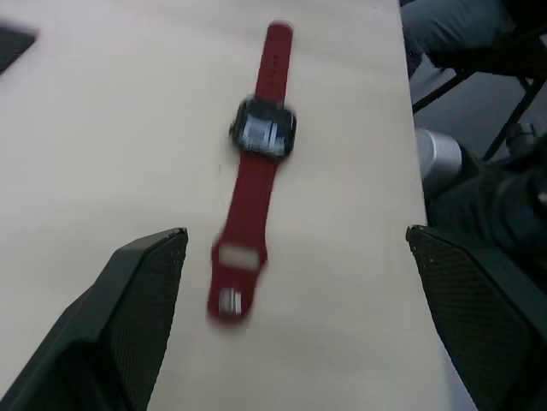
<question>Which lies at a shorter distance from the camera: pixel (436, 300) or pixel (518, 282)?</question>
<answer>pixel (518, 282)</answer>
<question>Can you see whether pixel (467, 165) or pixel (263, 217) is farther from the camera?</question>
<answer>pixel (467, 165)</answer>
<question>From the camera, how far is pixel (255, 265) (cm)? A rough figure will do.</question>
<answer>17cm</answer>
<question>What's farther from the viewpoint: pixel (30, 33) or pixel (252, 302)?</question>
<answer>pixel (30, 33)</answer>
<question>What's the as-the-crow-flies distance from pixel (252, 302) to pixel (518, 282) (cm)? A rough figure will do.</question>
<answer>11cm</answer>
